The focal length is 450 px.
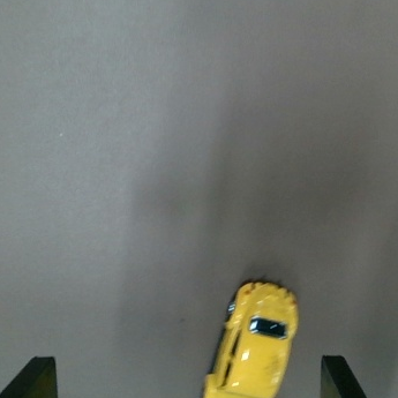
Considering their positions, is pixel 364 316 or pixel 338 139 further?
pixel 364 316

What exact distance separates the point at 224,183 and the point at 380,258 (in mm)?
116

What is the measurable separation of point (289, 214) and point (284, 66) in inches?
3.58

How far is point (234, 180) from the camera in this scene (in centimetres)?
27.5

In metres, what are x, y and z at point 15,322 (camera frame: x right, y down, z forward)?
(-0.114, 0.077, 0.283)

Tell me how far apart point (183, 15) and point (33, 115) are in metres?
0.103

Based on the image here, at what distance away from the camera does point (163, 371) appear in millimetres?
295

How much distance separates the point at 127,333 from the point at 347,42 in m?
0.225

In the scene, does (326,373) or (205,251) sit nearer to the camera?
(326,373)

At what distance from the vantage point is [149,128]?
0.870 ft

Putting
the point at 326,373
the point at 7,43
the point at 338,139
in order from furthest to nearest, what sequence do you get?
1. the point at 338,139
2. the point at 7,43
3. the point at 326,373

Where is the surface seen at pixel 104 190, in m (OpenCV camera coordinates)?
(-0.057, -0.005, 0.271)

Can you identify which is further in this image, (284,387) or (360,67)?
(284,387)

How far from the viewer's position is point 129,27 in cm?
25.2

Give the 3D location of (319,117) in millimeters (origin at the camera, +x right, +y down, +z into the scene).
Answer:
(74, -50, 268)

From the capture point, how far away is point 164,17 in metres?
0.252

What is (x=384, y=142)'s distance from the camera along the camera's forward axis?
27.4 centimetres

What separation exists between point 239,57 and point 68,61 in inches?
3.83

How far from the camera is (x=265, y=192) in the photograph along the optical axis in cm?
27.7

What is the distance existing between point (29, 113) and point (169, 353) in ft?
0.566

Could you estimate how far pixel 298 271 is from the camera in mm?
288

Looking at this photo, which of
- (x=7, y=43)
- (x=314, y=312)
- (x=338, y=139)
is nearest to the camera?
(x=7, y=43)

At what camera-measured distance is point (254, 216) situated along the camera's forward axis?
28.0cm
